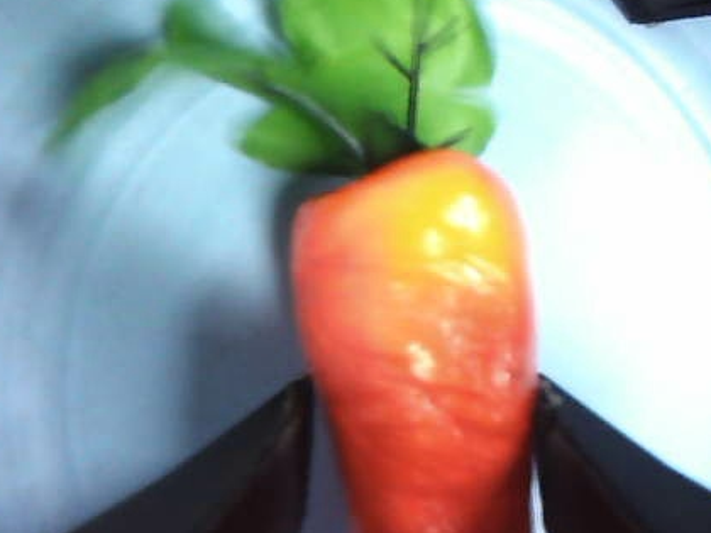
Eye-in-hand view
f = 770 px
Question: How far do I shift left or right to line up with the plate at [80, 308]?
A: right: 66 mm B: left: 66 mm
Answer: B

Question: In the wrist camera's image, what's the vertical gap between the plate at [80, 308] and the gripper's pointing direction (millimeters)?
Answer: up: 8 mm

Question: The carrot at [412, 286]: nearer than 38 mm to the end effector's fingertips?
A: Yes B: No
Answer: A

Question: Say the depth of the plate at [80, 308].
A: 70 mm B: 148 mm
Answer: B

